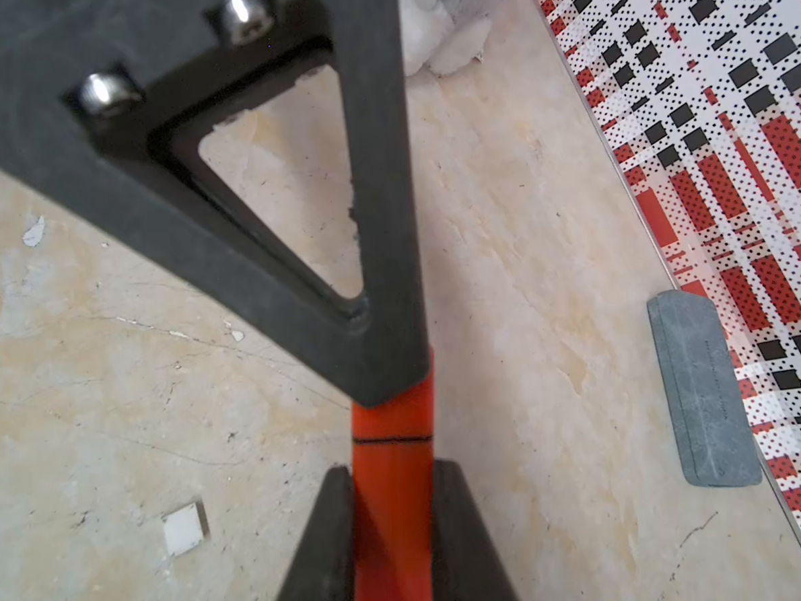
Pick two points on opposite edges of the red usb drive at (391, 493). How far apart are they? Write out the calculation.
Real size ~ 1.6 cm
Opposite edges: (355, 493), (432, 493)
Apparent size = 432 - 355 = 77 px
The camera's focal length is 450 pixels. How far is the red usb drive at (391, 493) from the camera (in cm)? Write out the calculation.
Distance from the camera = focal length * real size / apparent size = 450 * 1.6 / 77 = 9.4 cm
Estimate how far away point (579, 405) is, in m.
0.377
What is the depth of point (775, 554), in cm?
41.5
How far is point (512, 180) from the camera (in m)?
0.443
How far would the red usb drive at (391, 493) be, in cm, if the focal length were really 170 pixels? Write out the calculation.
Distance from the camera = focal length * real size / apparent size = 170 * 1.6 / 77 = 3.5 cm
